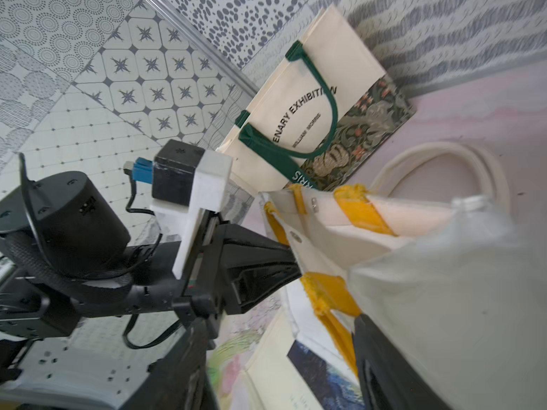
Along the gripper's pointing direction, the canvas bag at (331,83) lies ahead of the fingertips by 43 cm.
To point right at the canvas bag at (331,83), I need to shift 10 cm to the right and 6 cm up.
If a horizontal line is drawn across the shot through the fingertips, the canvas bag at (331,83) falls above it.
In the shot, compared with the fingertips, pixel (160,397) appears lower.
